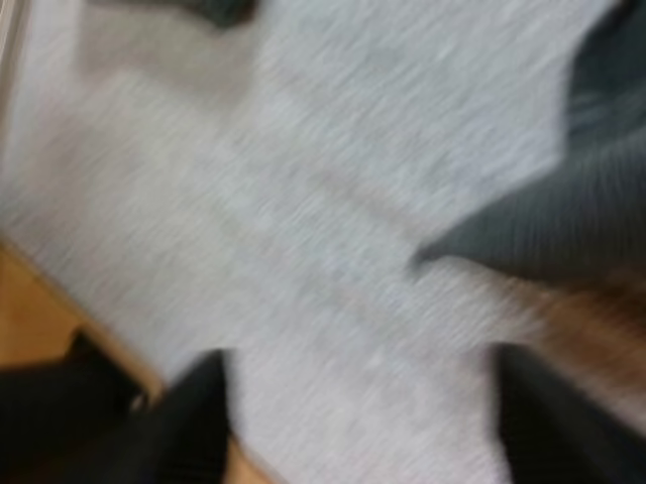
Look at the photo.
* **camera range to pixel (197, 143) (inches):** 12.7
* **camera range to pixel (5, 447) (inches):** 11.8
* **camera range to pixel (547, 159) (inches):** 8.7
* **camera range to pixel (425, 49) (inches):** 9.7
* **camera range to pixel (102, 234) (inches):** 14.6
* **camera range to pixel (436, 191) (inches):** 9.7
